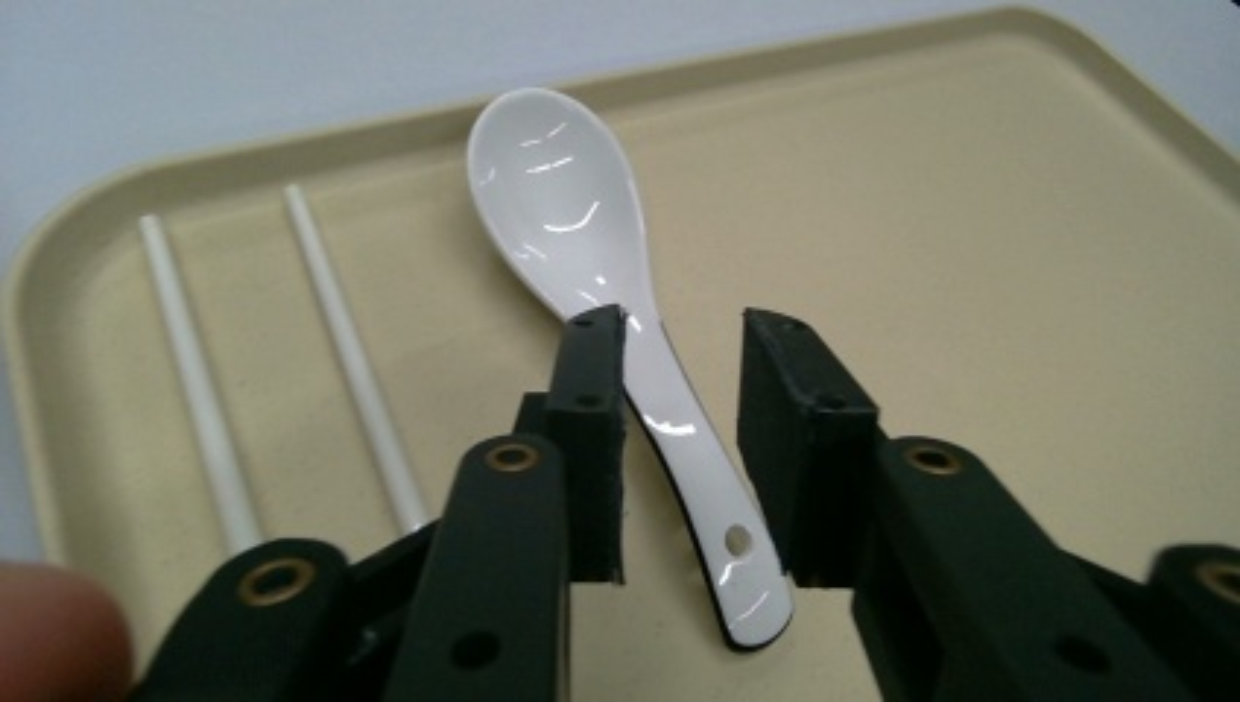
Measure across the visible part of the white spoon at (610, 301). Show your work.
Physical size ≈ 13.8 cm
Edges: (506, 93), (777, 635)
Apparent size = √((777 - 506)² + (635 - 93)²) = 606 px
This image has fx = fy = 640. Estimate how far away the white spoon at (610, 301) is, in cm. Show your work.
Distance = focal length · physical size / apparent size = 640 · 13.8 / 606 = 14.6 cm
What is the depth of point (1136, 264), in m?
0.219
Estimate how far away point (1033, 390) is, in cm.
17.9
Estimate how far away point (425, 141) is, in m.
0.166
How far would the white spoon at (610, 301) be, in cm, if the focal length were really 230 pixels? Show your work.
Distance = focal length · physical size / apparent size = 230 · 13.8 / 606 = 5.2 cm
